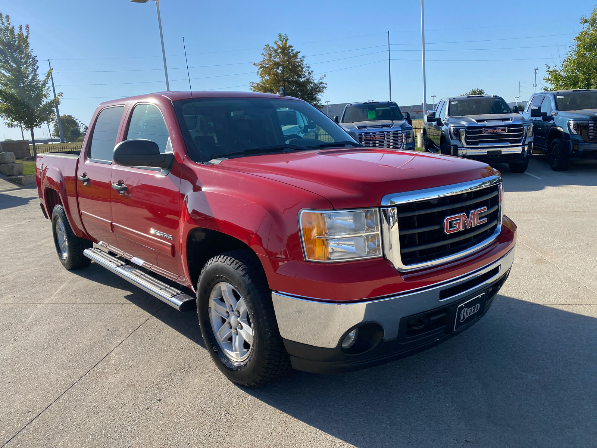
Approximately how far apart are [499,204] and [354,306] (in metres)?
1.48

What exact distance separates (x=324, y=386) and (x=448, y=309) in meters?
0.94

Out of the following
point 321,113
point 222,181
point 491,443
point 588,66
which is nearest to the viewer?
point 491,443

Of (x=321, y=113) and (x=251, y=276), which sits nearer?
(x=251, y=276)

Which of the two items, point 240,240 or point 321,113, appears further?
point 321,113

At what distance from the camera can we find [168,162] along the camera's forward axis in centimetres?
321

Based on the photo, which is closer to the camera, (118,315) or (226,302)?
(226,302)

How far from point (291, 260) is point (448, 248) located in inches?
35.9

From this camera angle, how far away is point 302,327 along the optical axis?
2.36 metres

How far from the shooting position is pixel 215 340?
9.85 feet

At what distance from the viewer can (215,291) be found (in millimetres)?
2895

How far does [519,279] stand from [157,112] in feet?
12.1

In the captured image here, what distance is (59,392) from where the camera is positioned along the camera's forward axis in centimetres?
294

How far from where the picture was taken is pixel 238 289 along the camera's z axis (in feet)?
8.48

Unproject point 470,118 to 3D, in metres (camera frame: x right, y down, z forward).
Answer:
(4.14, -2.53, 11.05)

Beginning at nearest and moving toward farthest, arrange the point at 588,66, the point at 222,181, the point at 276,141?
the point at 222,181 → the point at 276,141 → the point at 588,66

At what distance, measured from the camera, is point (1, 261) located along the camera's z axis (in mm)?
6137

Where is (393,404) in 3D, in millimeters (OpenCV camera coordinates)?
(548, 1039, 2641)

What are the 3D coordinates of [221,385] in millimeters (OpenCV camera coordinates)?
(-495, 1033, 2949)

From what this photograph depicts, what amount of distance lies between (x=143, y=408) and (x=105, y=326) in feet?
4.67

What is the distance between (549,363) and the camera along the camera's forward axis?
2.98 m

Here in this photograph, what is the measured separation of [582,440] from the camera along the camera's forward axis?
7.43 feet

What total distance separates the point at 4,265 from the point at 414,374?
5.44m
